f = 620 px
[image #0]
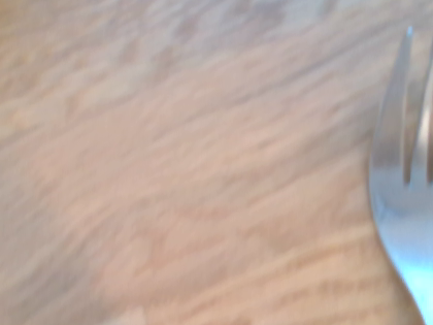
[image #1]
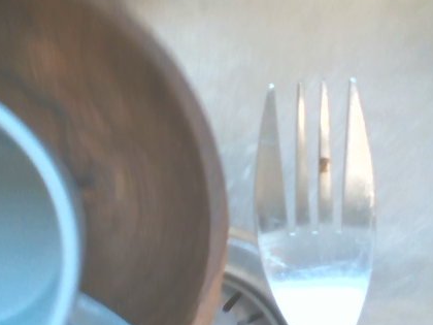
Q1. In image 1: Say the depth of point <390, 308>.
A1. about 26.7 cm

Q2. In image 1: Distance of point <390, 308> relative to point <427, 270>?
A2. about 2.2 cm

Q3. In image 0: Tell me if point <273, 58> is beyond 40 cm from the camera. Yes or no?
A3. no

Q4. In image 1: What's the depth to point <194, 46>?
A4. about 27.5 cm

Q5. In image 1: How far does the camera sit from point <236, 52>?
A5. about 27.5 cm

